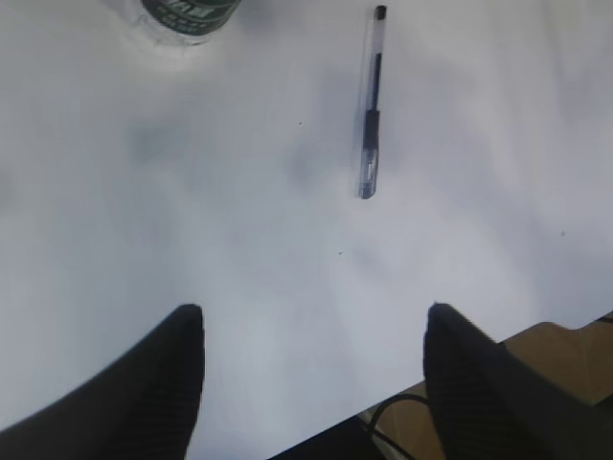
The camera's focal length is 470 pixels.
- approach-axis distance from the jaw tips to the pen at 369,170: 24.9 centimeters
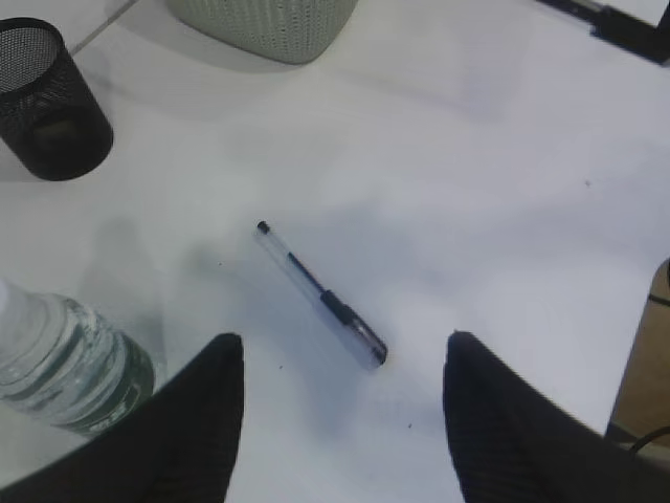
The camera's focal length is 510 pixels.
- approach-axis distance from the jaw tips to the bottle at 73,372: 10.9 centimeters
